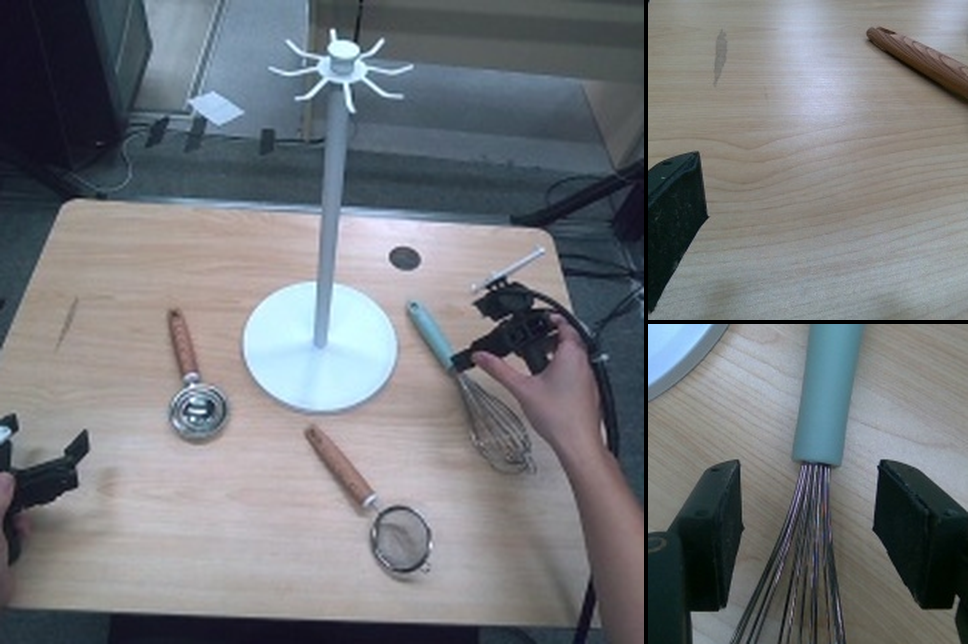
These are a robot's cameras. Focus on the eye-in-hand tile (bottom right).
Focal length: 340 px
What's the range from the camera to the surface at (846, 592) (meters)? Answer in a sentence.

I'd estimate 0.163 m.

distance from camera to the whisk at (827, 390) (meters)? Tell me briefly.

Roughly 0.139 m from the viewpoint.

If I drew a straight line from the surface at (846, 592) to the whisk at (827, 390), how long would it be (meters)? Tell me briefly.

Somewhere around 0.094 m.

